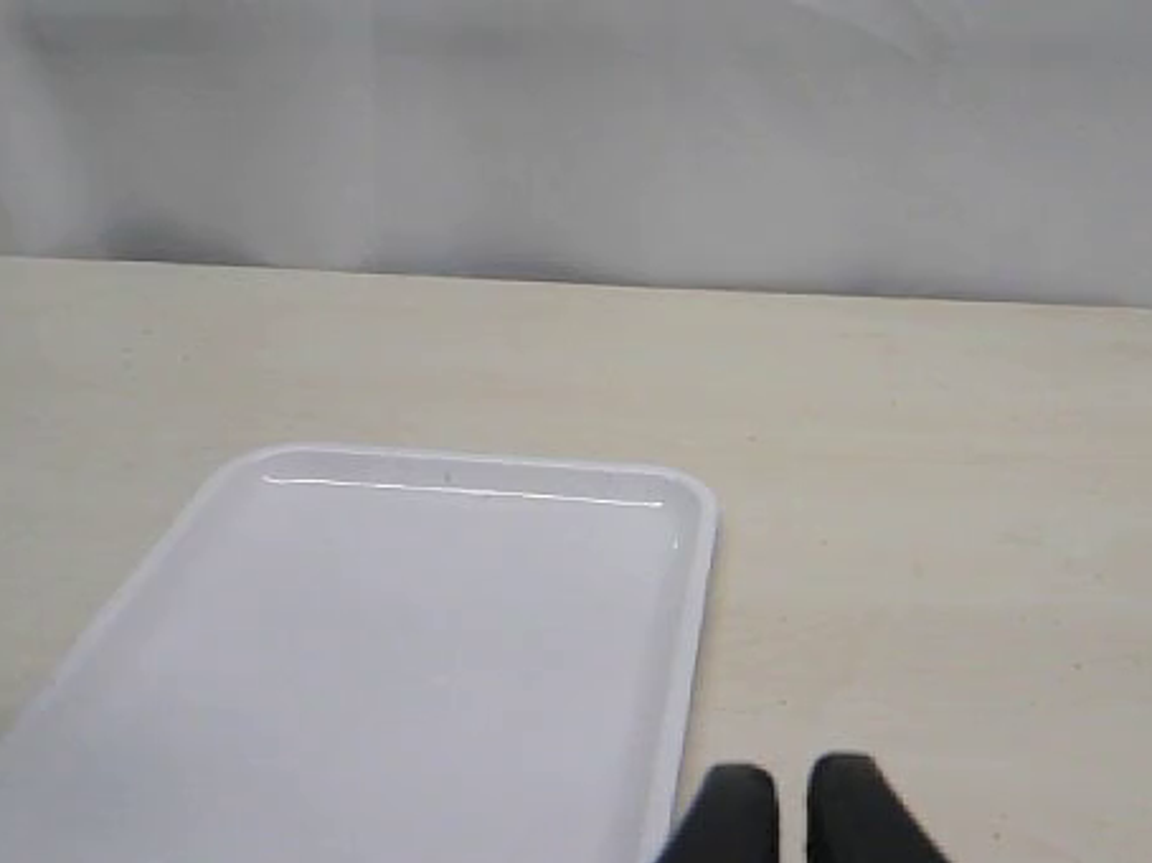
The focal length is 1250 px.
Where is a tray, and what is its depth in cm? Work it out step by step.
Position in the image: (343, 775)
Edge pixels: (21, 720), (679, 768)
Apparent size = √((679 - 21)² + (768 - 720)²) = 660 px
Physical size ≈ 21.0 cm
Distance from the camera = focal length × physical size / apparent size = 1250 × 21.0 / 660 = 39.8 cm
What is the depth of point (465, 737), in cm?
41.3
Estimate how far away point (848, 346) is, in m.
0.667
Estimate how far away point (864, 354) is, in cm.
66.0
